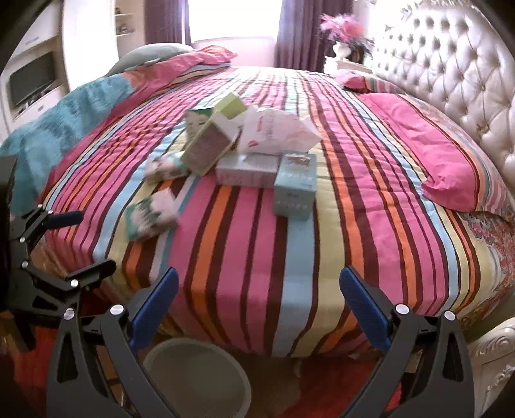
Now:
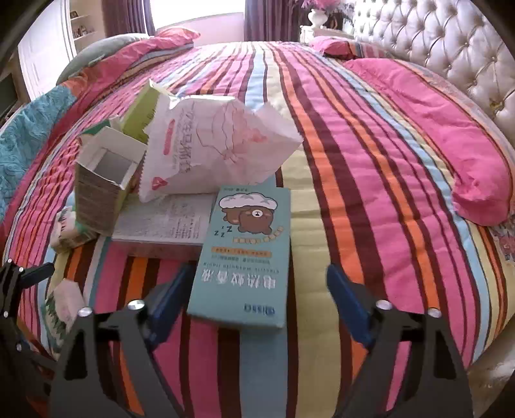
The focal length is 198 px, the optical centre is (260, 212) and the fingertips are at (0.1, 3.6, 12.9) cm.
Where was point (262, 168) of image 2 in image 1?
[303, 146]
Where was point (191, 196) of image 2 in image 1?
[266, 155]
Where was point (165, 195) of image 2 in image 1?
[250, 153]
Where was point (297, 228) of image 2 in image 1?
[318, 182]
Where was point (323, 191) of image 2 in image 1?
[332, 169]
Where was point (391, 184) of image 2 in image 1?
[374, 172]
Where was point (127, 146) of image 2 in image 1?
[227, 125]
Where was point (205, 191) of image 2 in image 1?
[274, 153]
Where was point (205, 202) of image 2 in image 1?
[274, 158]
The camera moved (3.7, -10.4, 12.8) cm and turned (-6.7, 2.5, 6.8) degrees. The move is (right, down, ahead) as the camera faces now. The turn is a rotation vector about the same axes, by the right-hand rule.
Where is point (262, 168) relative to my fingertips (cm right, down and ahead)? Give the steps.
In image 1: (303, 146)
Lens distortion: too large to triangulate
Depth by eye ≈ 13.6 cm
Right of the camera = (x - centre x) × depth / focal length = (262 - 260) × 13.6 / 198 = 0.1 cm
Down from the camera = (y - centre y) × depth / focal length = (168 - 212) × 13.6 / 198 = -3.0 cm
From the fingertips = (right, down, depth) - fingertips = (0.1, -3.0, 13.6) - (0.1, 3.6, 12.9) = (0.0, -6.6, 0.7) cm
Would the fingertips close on that exact spot? no
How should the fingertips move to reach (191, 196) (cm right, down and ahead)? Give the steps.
In image 1: (266, 155)
Lens distortion: small
Corrected for the turn = (266, 155) rotated by (6.7, -2.5, -6.8) degrees = (249, 129)
Shift in y = 129 - 196 = -67 px
Pixels from centre = 129 - 212 = -83 px
Depth = (focal length × move down - pixels from centre × move ahead) / shift = (198 × (-10.4) - (-83) × 12.8) / (-67) = (-2059.2 - (-1062.4)) / (-67) = -996.8 / (-67) = 14.9 cm
Right of the camera ≈ -5.4 cm
Down from the camera ≈ -1.2 cm
From the fingertips = (right, down, depth) - fingertips = (-5.4, -1.2, 14.9) - (0.1, 3.6, 12.9) = (-5.5, -4.8, 2.0) cm
Would the fingertips close on that exact spot? no
